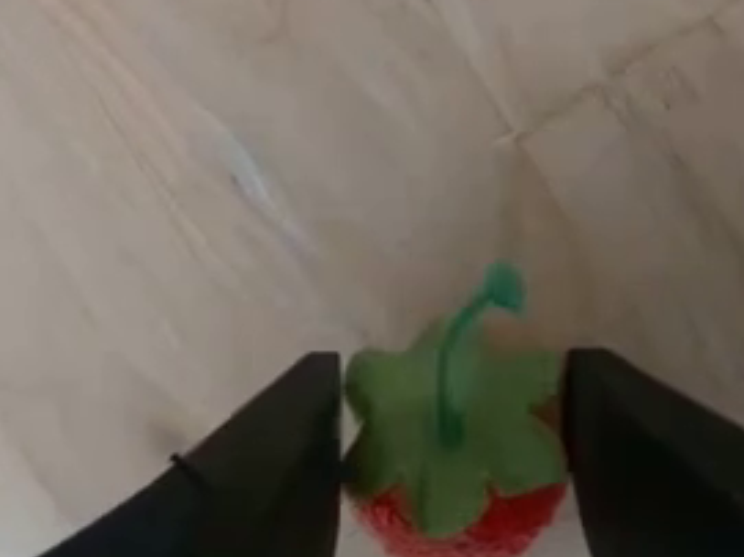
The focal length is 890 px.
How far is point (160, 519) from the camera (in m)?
0.07
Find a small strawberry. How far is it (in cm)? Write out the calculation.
Location: (457, 476)
Edge pixels: (355, 508), (558, 376)
Size in the image = √((558 − 355)² + (508 − 376)²) = 242 px
Real size ≈ 2.8 cm
Depth = focal length × real size / size in the image = 890 × 2.8 / 242 = 10.3 cm
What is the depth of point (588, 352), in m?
0.10
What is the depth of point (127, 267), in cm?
12.4
